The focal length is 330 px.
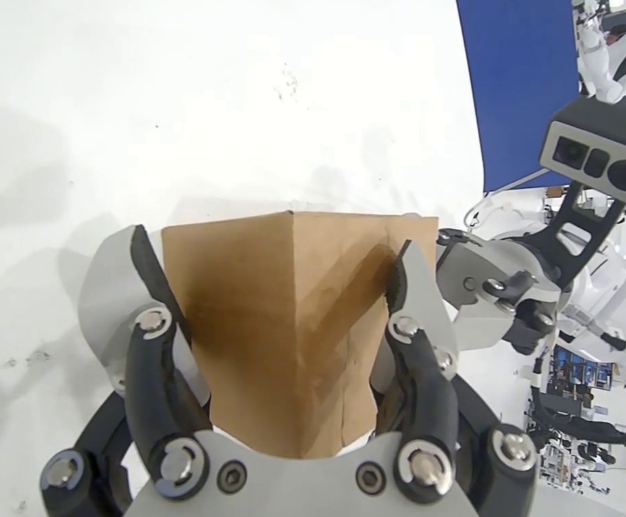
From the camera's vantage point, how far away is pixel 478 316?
0.160 m

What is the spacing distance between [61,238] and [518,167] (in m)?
1.212

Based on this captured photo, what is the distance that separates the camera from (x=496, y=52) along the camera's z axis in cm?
88.3

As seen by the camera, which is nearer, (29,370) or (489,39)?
(29,370)

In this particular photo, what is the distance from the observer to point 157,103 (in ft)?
0.461

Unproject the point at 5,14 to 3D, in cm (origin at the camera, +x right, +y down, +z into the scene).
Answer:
(-10.6, -8.4, 9.8)

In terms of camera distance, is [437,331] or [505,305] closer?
[437,331]

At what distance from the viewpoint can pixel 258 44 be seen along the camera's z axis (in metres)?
0.183

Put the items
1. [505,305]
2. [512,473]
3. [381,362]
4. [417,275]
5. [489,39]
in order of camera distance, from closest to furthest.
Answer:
1. [512,473]
2. [381,362]
3. [417,275]
4. [505,305]
5. [489,39]

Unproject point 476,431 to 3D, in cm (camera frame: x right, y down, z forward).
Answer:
(3.9, 4.1, 7.8)

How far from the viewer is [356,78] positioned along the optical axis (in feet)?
0.857

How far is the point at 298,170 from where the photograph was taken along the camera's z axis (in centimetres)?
21.2

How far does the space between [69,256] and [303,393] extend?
100 millimetres

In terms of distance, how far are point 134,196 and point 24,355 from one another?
0.234ft

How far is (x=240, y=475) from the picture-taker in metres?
0.061

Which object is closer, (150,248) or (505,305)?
(150,248)

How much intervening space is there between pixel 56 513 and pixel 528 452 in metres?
0.100

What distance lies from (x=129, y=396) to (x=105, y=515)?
0.94 inches

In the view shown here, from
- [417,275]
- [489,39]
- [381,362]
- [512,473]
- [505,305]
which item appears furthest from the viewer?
[489,39]

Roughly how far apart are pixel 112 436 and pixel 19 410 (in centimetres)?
6.3

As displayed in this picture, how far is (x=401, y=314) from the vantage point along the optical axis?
97mm

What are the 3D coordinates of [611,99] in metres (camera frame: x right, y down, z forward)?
(1.590, -0.845, 1.651)

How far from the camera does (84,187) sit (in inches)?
4.74
